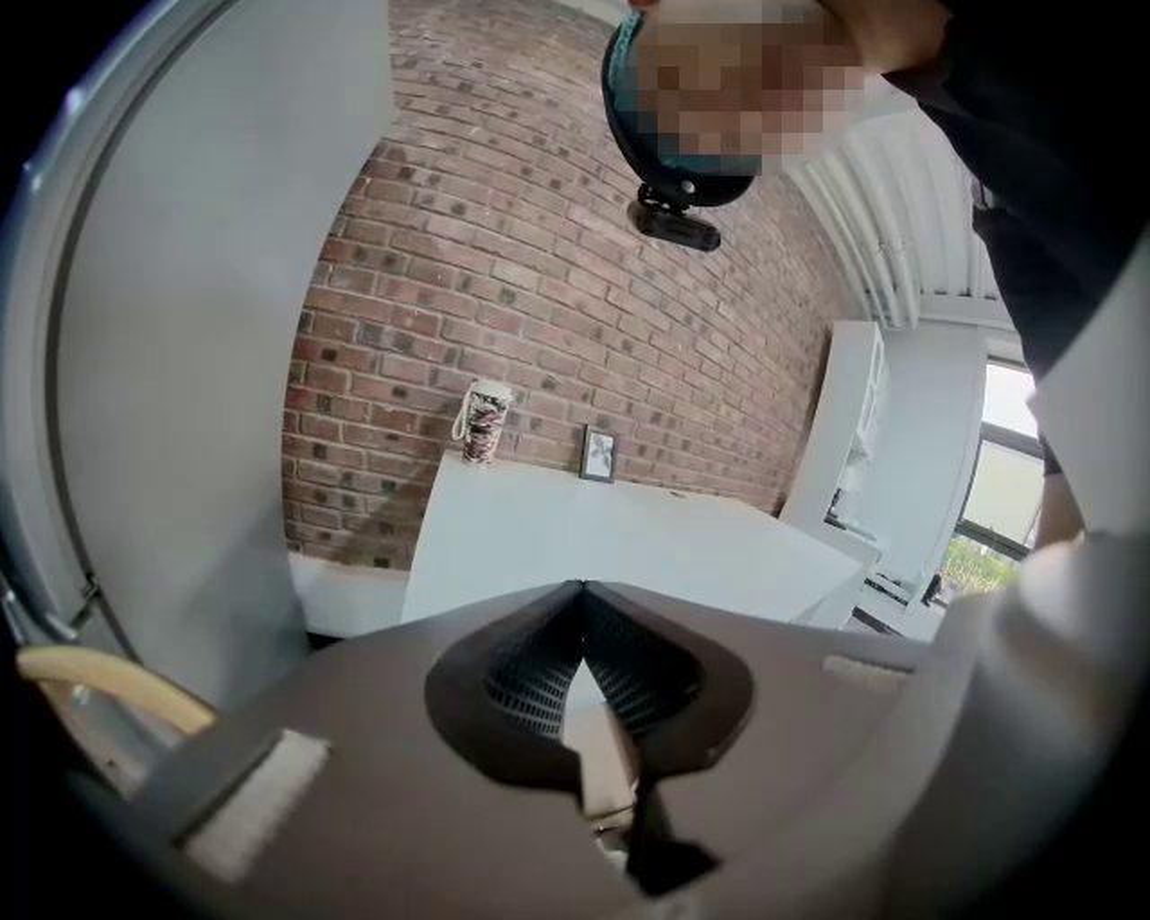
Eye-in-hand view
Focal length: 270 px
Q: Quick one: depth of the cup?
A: approx. 52.5 cm
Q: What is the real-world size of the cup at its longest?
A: approx. 17.3 cm
